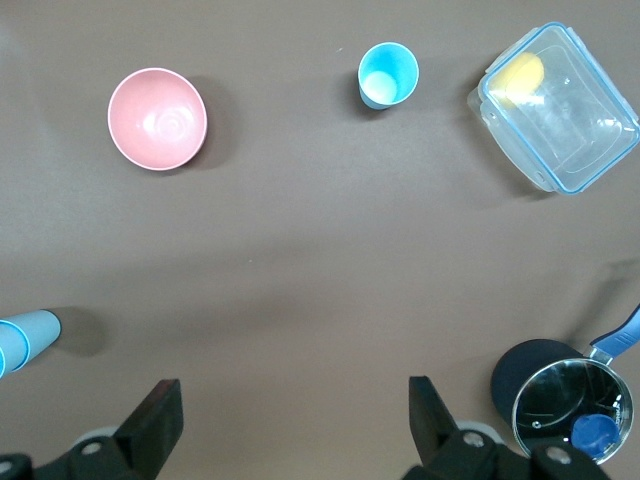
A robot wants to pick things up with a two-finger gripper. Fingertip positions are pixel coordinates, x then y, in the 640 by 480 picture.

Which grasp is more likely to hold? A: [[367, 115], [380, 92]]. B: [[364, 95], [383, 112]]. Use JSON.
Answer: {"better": "A", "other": "finger_hits_object"}

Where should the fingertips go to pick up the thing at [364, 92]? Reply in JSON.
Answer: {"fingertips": [[368, 112], [377, 93]]}

